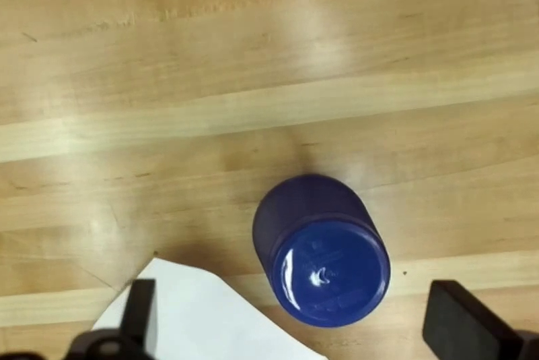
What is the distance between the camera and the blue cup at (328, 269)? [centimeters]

The depth is 24.2 cm.

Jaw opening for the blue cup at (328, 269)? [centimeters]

5.9 cm, roughly.

